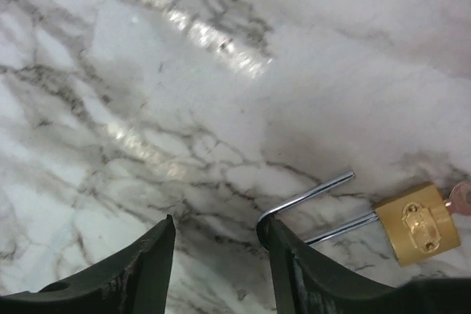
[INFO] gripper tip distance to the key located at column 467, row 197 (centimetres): 10.7
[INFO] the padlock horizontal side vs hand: right
